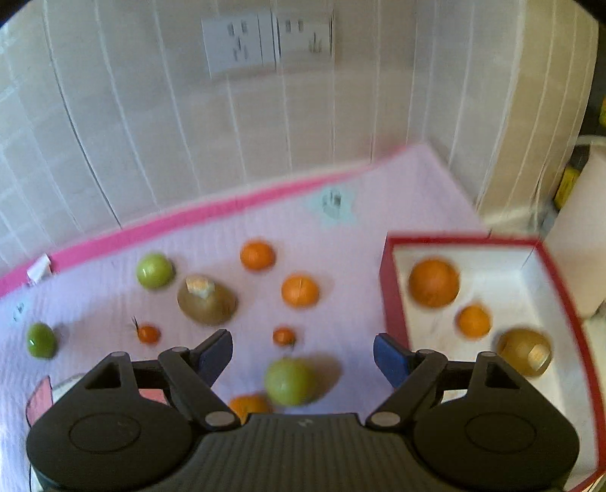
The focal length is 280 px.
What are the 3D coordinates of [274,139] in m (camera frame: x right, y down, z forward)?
(-0.045, -0.190, 0.385)

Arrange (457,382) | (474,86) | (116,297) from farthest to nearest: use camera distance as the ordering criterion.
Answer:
(116,297), (474,86), (457,382)

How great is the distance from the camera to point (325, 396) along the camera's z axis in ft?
0.813

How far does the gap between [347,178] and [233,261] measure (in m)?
0.212

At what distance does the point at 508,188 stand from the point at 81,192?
638mm

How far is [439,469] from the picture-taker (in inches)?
1.50

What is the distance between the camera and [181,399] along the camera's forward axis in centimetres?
6.3

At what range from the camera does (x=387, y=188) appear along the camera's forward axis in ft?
1.294

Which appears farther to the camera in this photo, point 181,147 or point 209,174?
point 209,174

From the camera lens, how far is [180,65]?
0.258 meters

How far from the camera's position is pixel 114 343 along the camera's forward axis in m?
0.282

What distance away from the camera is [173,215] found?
1.285 ft

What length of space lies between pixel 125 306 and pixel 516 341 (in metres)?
0.457

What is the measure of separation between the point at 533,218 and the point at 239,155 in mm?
513

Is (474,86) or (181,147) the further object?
(181,147)

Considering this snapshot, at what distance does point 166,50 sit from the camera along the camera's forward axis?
0.772 ft

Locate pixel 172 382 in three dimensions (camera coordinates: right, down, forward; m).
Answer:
(-0.037, 0.032, 0.069)
